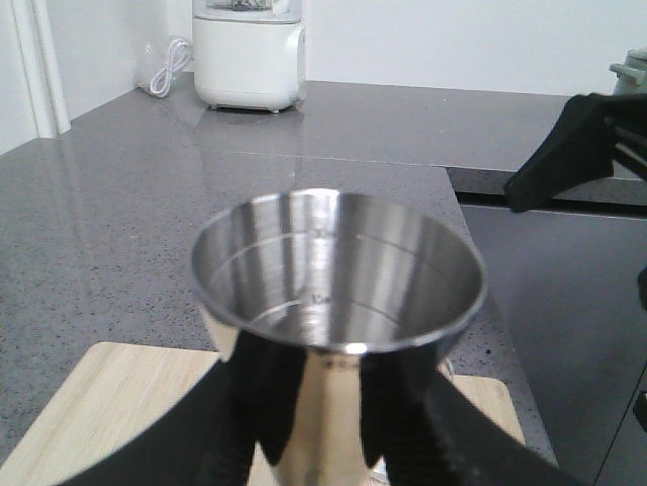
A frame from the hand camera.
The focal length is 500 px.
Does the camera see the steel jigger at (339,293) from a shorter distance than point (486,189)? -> Yep
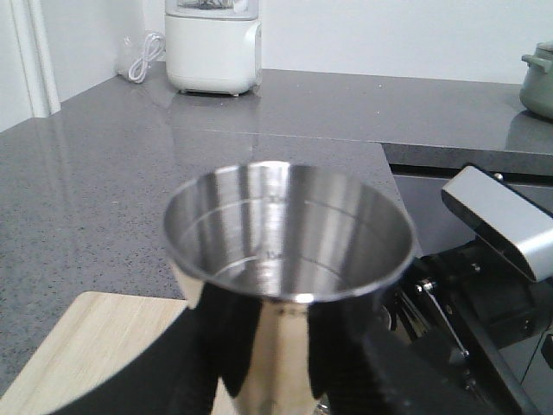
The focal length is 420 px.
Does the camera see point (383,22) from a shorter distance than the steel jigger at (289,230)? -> Nope
